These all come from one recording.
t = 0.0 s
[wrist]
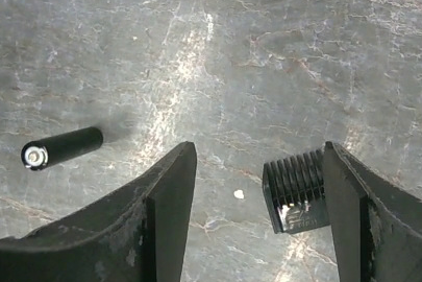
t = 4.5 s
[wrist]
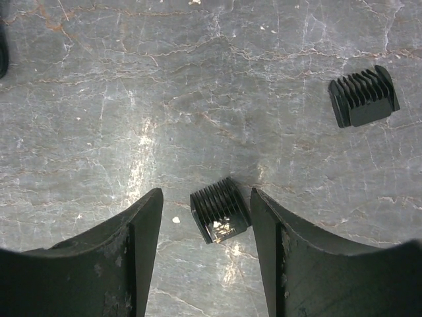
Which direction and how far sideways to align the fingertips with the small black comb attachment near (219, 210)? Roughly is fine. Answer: 1 cm to the right
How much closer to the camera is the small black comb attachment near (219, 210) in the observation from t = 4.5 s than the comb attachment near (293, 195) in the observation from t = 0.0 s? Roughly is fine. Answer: 4 cm
